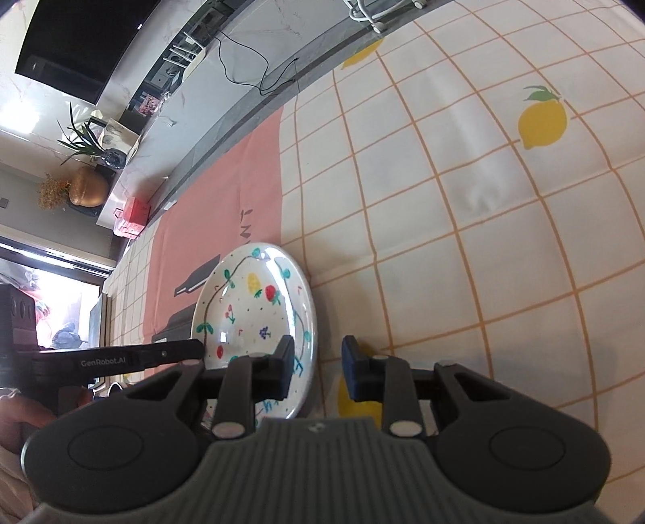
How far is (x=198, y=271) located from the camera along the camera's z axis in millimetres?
303

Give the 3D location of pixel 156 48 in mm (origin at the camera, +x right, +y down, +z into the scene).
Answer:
(-883, -1220, 1131)

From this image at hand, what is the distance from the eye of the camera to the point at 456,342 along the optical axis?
0.133m

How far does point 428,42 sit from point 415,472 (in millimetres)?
273

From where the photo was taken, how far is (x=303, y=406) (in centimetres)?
18.1

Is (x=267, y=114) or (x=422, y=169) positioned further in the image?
(x=267, y=114)

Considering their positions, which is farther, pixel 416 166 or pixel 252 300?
pixel 252 300

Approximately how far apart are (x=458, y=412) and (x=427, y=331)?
8.8cm

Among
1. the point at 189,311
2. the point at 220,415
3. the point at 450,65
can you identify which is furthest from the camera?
the point at 189,311

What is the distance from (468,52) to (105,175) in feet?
8.351

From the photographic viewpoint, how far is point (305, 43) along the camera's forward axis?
1100 mm

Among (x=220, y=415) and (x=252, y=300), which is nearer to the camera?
(x=220, y=415)

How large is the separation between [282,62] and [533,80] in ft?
4.622

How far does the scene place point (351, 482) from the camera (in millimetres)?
42

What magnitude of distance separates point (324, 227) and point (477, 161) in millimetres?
109

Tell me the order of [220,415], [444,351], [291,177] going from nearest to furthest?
[220,415]
[444,351]
[291,177]

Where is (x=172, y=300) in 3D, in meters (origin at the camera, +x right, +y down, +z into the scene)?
(-0.174, 0.036, 0.332)

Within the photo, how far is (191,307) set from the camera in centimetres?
29.6

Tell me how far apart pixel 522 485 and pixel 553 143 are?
0.161m

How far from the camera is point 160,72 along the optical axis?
1279 millimetres

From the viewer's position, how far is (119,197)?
183.3 centimetres

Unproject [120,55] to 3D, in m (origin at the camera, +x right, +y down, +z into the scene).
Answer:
(-1.045, -1.142, 1.022)

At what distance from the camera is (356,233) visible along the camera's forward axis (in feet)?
0.610
